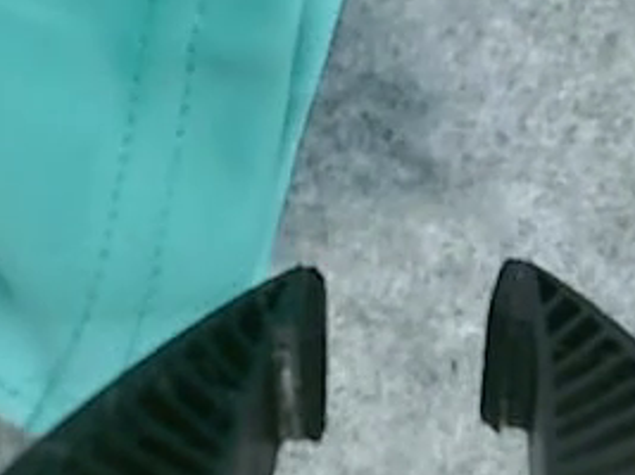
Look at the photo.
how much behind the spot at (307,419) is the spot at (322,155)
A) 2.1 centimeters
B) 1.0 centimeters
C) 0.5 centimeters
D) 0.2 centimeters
A
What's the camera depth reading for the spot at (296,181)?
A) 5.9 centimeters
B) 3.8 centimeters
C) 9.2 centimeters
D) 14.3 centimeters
D
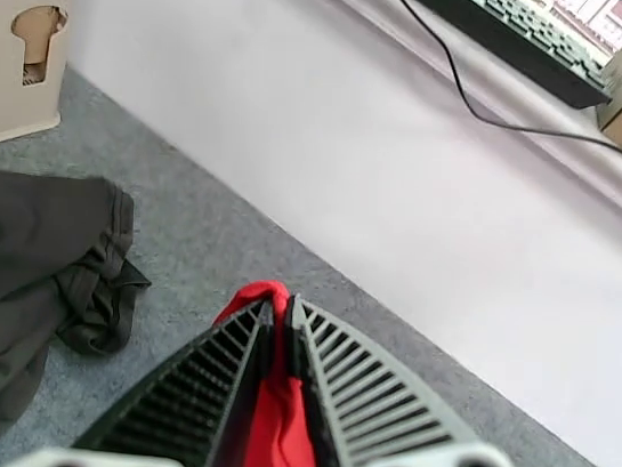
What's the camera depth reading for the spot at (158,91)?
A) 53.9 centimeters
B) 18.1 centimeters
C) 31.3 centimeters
A
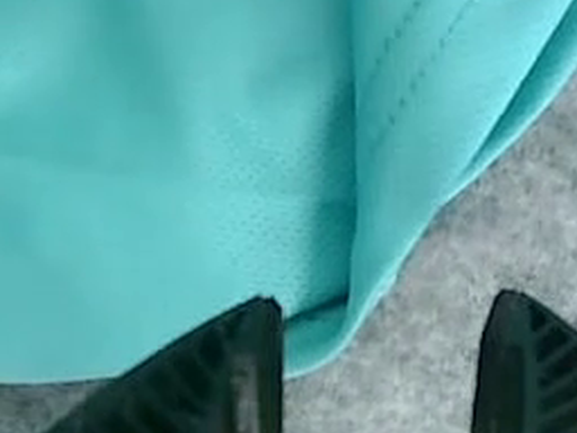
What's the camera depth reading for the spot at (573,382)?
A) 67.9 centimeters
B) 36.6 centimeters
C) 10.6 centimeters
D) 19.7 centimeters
C
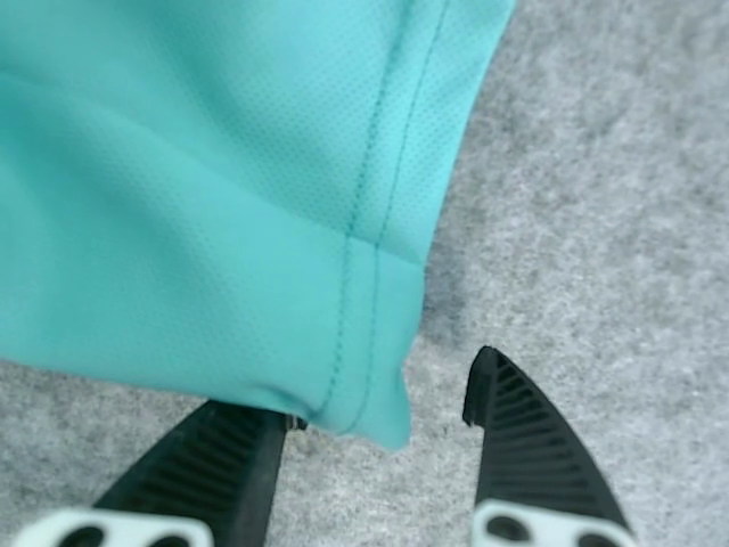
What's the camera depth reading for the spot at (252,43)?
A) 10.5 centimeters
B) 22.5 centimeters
A
